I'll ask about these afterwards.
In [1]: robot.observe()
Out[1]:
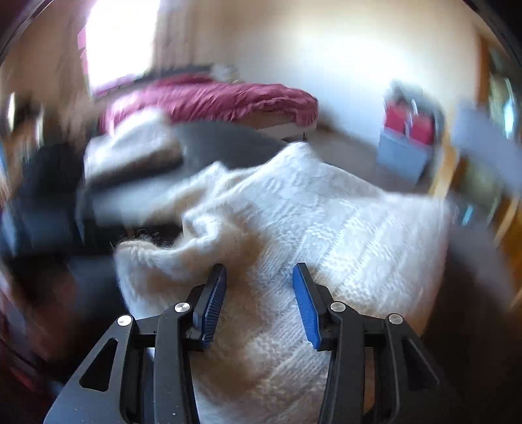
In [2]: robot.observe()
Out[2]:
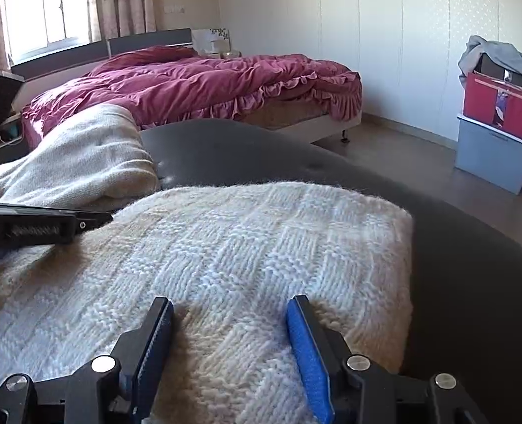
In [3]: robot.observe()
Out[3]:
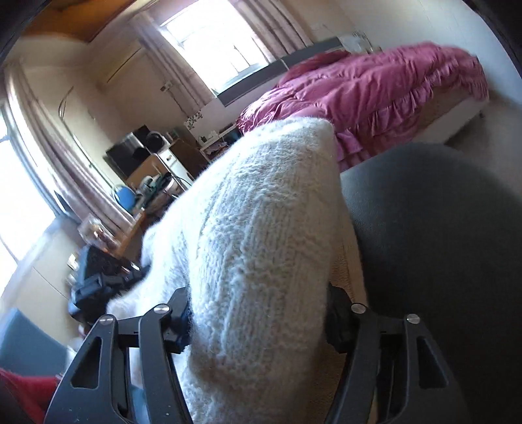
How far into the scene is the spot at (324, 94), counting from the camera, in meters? 0.6 m.
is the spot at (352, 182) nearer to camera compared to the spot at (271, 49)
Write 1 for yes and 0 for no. 1
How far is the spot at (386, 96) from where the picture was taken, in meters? 0.5 m.
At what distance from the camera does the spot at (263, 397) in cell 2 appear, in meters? 0.1 m.
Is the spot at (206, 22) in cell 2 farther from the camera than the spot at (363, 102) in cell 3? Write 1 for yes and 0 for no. 1
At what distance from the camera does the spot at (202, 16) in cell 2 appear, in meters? 2.8 m.
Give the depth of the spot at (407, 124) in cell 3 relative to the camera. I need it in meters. 0.5 m.
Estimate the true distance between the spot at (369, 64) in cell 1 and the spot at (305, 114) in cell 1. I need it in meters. 1.1 m.
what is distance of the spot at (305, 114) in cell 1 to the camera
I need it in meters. 1.6 m.
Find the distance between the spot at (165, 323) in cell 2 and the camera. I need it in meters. 0.1 m.
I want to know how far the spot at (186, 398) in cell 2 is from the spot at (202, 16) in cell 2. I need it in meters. 3.6 m.
